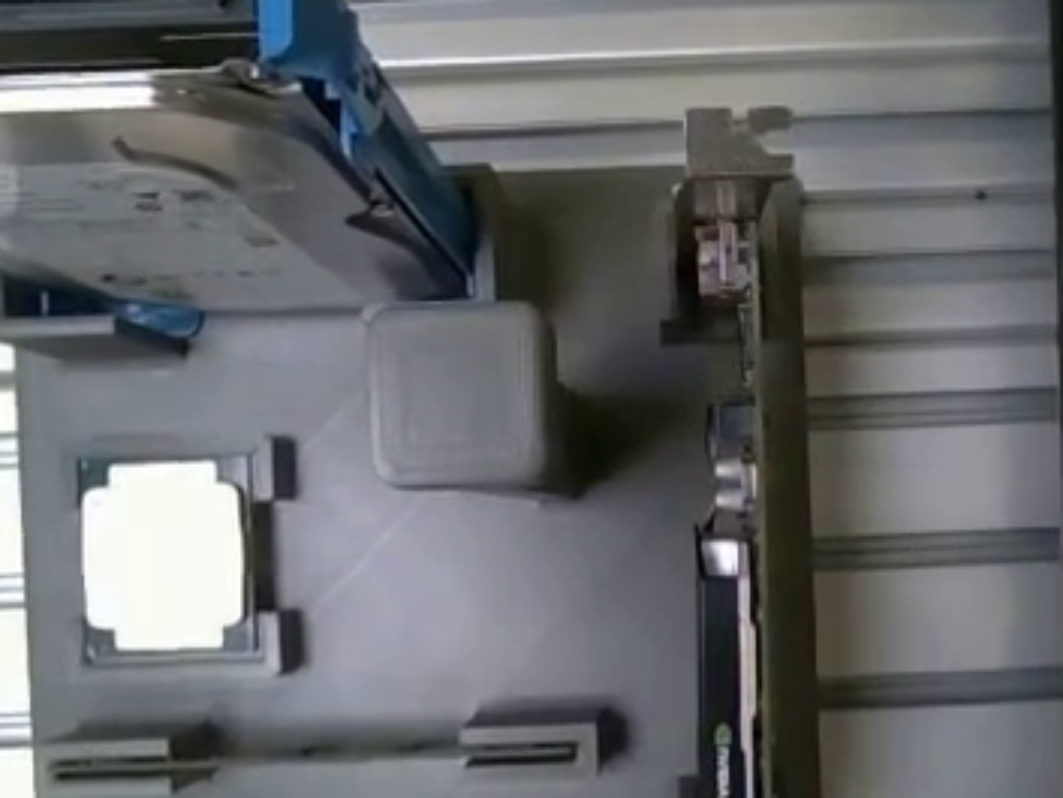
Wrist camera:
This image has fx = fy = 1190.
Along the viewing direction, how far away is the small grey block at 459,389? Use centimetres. About 19 centimetres.
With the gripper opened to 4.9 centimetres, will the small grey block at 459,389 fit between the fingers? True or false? True.
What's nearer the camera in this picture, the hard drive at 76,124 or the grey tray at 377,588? The hard drive.
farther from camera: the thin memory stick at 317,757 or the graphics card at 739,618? The thin memory stick.
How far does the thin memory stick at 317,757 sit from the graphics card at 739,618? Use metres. About 0.14 metres.
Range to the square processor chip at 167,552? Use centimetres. About 31 centimetres.
